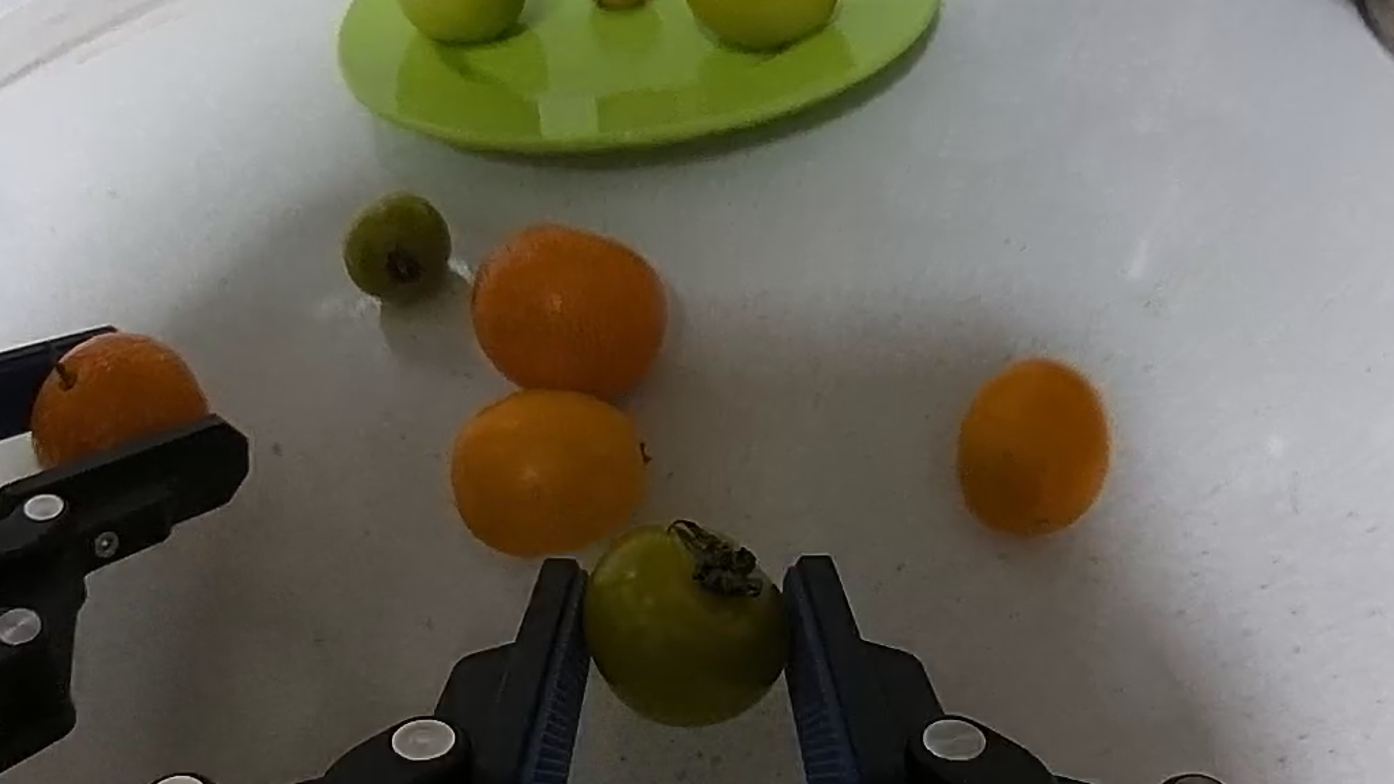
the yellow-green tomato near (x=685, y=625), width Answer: 1.0 in
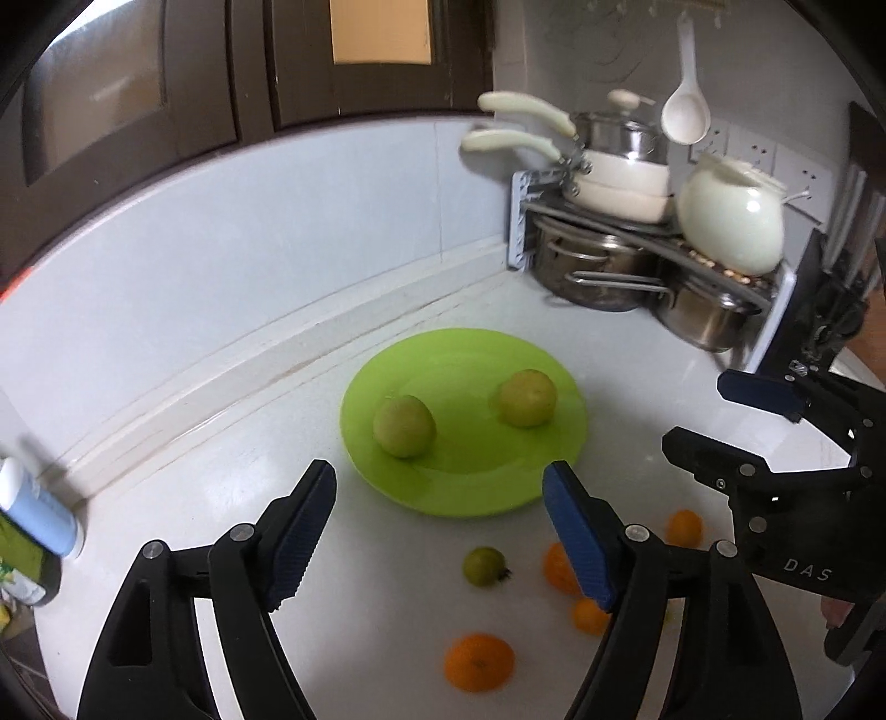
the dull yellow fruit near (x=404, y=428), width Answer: 2.0 in
